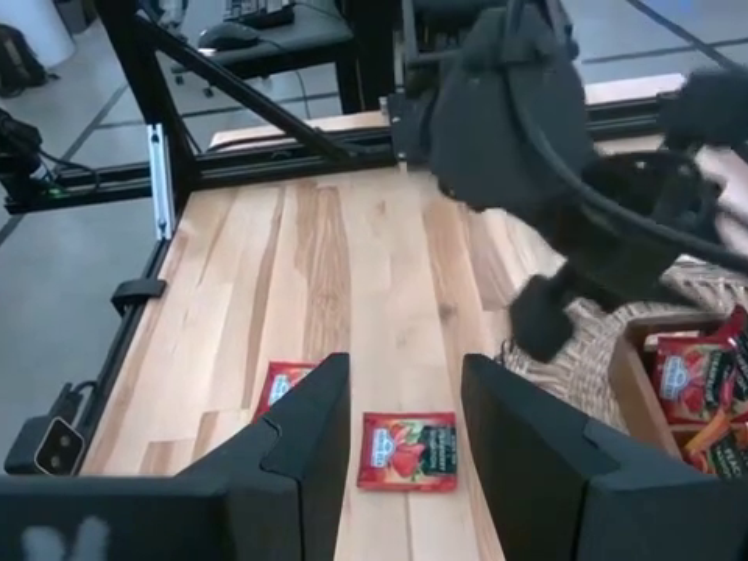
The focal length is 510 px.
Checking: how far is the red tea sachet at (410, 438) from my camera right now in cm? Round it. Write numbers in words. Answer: forty centimetres
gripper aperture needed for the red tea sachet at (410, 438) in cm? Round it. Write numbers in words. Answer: seven centimetres
